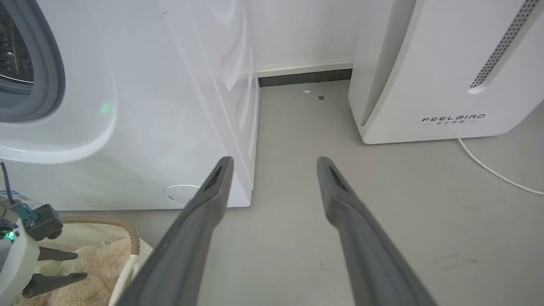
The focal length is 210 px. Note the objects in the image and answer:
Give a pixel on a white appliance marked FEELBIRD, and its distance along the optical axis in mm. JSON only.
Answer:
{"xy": [425, 63], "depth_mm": 368}

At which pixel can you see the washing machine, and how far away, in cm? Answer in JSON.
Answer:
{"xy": [149, 106], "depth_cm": 25.0}

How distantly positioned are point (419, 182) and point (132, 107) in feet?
1.969

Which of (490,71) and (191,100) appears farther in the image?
(490,71)

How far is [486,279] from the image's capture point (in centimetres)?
36.5

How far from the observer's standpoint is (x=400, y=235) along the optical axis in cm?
43.7

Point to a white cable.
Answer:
(489, 170)

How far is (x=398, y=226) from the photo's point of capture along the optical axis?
44.8 centimetres

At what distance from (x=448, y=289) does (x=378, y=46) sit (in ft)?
1.577

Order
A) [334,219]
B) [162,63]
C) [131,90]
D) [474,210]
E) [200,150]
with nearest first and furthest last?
[334,219] → [162,63] → [131,90] → [200,150] → [474,210]

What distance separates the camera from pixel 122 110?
25.5 cm

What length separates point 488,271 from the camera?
1.221ft

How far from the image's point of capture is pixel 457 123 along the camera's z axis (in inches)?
19.47

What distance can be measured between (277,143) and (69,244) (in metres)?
0.530

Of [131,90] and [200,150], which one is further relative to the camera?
[200,150]

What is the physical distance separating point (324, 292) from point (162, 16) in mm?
477

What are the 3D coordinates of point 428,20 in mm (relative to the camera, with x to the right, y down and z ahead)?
(241, -200, 310)

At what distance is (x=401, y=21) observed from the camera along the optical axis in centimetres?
35.5

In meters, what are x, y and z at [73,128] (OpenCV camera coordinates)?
(-0.303, -0.034, 0.312)

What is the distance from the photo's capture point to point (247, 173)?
0.462m
